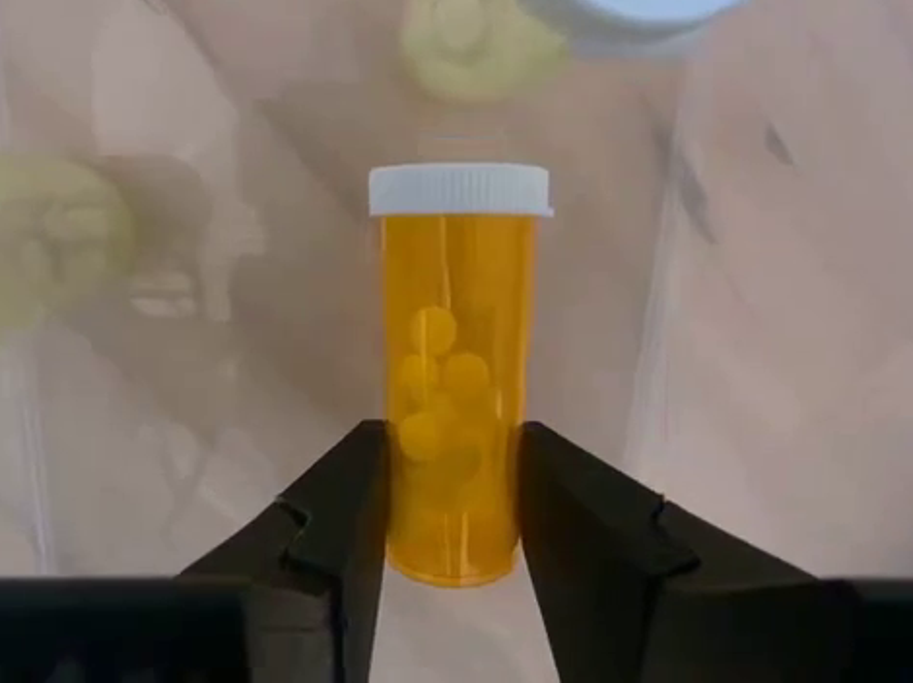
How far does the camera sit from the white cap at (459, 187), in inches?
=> 3.3 inches
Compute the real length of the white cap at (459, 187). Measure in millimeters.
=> 25 millimeters
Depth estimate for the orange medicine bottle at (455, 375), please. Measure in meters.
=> 0.091 meters
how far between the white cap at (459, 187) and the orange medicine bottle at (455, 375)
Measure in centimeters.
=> 2.7 centimeters
